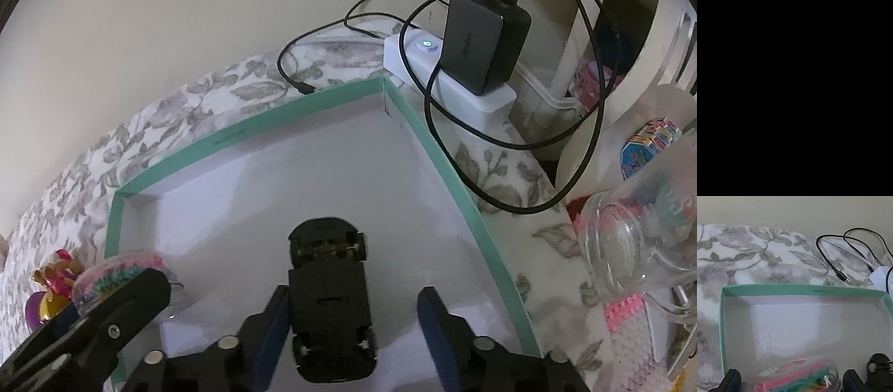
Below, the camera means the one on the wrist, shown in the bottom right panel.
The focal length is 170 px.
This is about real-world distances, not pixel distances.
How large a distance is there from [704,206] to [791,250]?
0.186 m

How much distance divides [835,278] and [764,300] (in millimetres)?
125

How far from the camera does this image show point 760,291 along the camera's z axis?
0.568 feet

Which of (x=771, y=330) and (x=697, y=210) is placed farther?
(x=697, y=210)

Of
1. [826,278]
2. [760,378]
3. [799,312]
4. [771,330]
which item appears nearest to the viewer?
[760,378]

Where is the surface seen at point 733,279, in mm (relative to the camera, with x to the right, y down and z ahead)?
(-72, -18, 197)

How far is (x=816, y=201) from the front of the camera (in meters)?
0.314

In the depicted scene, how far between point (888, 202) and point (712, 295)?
408 millimetres

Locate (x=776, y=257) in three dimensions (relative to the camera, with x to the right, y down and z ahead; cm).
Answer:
(-2.7, -5.3, 25.0)

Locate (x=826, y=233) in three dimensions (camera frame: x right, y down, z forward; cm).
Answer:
(7.3, -14.2, 37.7)

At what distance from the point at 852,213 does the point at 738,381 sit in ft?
1.254

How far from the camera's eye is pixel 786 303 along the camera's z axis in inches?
7.67

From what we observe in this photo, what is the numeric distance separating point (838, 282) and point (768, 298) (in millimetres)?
121

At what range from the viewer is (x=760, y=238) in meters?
0.271

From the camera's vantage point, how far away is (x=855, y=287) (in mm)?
271

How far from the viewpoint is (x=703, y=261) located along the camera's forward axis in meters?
0.199

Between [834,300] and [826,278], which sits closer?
[834,300]

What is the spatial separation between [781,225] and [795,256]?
116 millimetres

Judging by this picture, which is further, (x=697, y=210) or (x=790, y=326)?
(x=697, y=210)

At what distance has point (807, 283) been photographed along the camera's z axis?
231 millimetres

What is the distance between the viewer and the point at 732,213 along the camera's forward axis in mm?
290

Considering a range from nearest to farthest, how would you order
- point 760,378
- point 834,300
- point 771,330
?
point 760,378 < point 771,330 < point 834,300

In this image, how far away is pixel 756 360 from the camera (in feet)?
0.477
